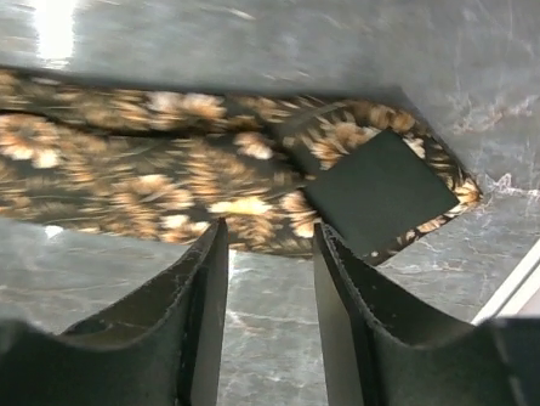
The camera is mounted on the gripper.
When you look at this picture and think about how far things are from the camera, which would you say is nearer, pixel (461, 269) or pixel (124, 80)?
Pixel (124, 80)
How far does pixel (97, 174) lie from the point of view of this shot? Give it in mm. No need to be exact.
175 mm
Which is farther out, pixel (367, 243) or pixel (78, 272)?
Pixel (78, 272)
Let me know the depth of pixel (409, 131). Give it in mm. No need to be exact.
159 mm
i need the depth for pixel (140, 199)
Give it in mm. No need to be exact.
181 mm
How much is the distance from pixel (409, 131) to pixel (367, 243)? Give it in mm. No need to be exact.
48 mm
